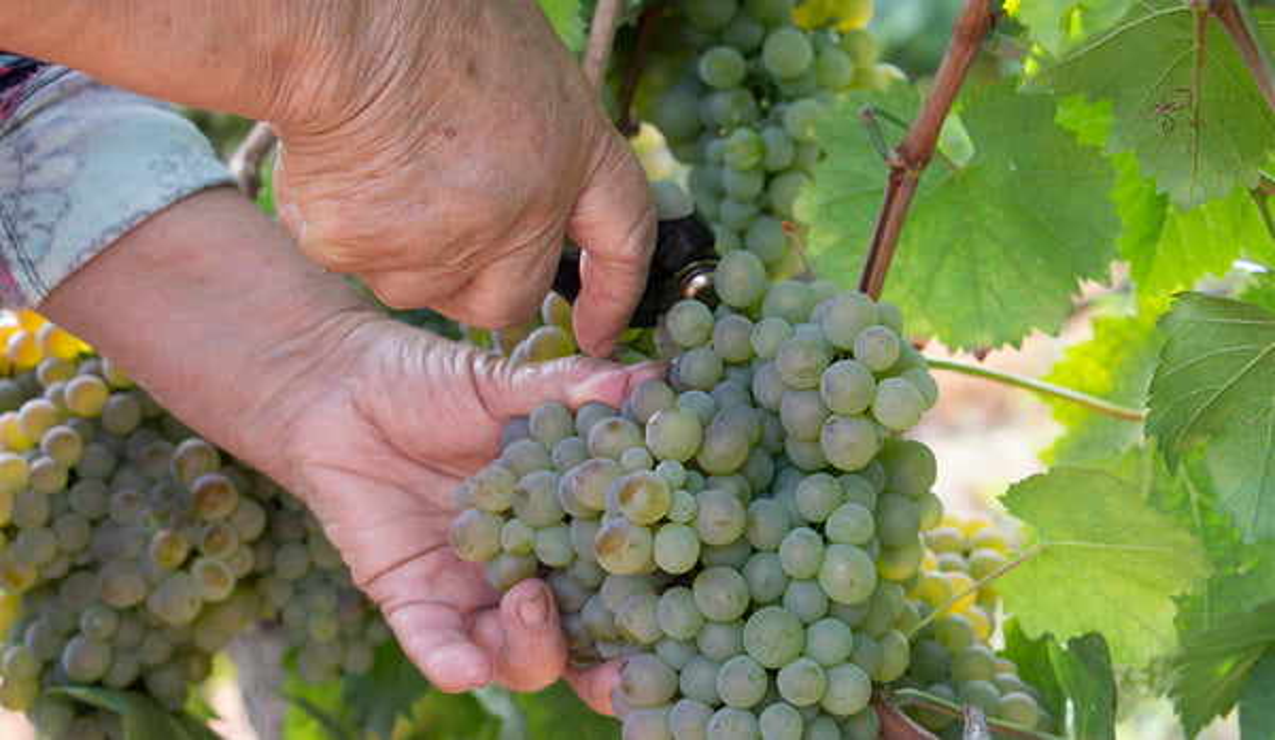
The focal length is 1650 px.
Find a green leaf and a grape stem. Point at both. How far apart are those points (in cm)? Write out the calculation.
Green leaf: pixel (972, 215), depth ≈ 54.8 cm
Grape stem: pixel (1044, 390), depth ≈ 59.4 cm
Offset in the image plane ≈ 6.8 cm
Depth offset = 59.4 − 54.8 = 4.6 cm
Distance = √(offset in the image plane² + depth offset²) = √(6.8² + 4.6²) = 8.2 cm
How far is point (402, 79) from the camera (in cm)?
44.6
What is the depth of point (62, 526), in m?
0.606
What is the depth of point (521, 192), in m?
0.466
